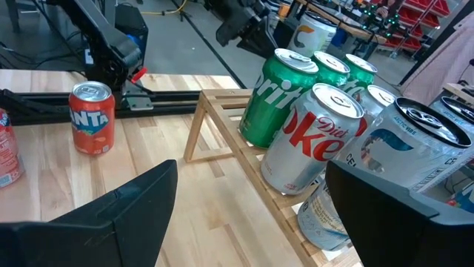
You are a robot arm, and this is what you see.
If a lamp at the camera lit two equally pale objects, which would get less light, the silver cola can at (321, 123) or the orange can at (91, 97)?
The orange can
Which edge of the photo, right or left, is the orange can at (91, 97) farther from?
Right
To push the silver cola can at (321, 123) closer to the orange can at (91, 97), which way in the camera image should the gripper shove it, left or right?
Left
